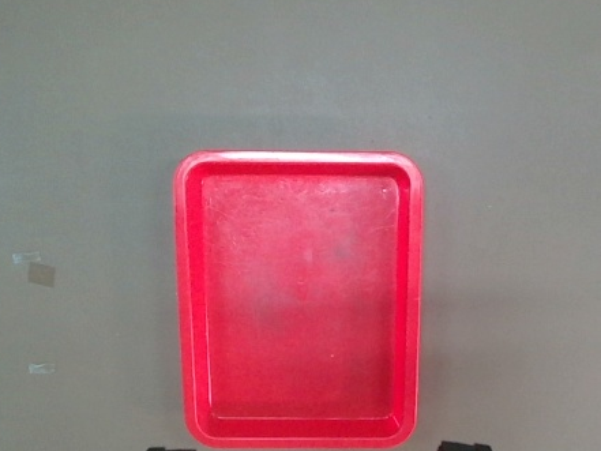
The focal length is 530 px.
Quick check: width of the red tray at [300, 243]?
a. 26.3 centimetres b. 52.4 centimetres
a. 26.3 centimetres
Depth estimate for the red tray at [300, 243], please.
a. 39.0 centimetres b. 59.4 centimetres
b. 59.4 centimetres
